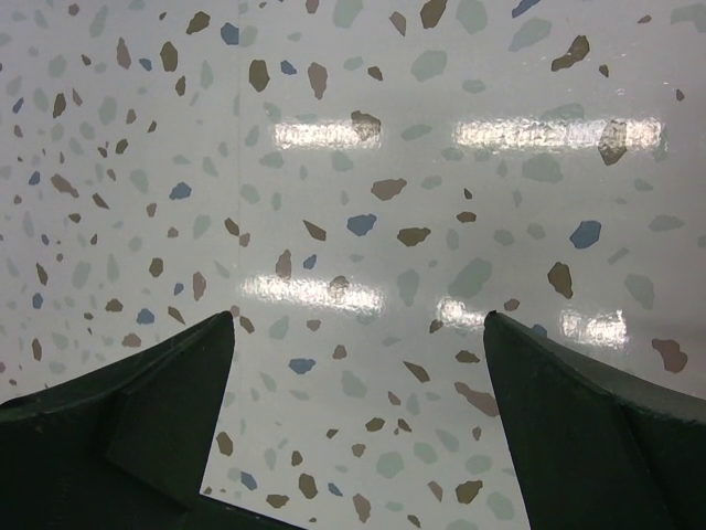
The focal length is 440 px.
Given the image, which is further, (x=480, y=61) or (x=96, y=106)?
(x=96, y=106)

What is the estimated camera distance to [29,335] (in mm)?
380

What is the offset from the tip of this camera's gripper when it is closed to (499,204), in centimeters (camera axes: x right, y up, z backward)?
(7.4, 5.4, -8.1)

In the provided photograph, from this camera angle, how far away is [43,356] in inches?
14.88

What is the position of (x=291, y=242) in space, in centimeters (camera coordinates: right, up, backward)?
(-4.5, 1.9, -27.7)

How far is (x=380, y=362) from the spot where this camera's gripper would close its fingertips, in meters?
0.126

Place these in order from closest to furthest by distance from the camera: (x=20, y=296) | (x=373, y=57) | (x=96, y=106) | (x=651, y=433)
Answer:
(x=651, y=433) → (x=373, y=57) → (x=96, y=106) → (x=20, y=296)

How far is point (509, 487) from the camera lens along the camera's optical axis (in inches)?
9.94

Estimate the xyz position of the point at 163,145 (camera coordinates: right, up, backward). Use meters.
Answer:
(-0.137, 0.088, -0.299)

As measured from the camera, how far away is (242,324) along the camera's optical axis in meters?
0.299

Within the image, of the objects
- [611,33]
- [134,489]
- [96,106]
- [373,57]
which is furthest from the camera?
[96,106]

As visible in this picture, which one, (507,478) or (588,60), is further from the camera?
(507,478)

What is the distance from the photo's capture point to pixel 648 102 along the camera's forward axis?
0.201 meters

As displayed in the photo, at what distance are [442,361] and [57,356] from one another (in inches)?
13.10

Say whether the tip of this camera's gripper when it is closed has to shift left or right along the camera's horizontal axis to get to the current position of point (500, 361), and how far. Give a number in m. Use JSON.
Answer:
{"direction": "right", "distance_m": 0.043}

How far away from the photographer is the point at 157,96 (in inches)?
11.61

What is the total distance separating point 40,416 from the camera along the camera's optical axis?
6.2 cm

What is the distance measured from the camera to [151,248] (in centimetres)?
31.7

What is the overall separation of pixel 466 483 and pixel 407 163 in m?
0.193

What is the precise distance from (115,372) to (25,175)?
35.6cm

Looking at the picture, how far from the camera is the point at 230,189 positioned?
286mm

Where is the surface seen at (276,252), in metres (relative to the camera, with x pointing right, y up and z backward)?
(-0.055, 0.013, -0.282)

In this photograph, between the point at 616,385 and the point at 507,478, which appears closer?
the point at 616,385

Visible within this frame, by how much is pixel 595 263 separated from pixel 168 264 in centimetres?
27.6

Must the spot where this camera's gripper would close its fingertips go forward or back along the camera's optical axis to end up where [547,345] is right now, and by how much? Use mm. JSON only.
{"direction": "back", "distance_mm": 41}

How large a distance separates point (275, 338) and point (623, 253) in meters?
0.211

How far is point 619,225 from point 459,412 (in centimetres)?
13.4
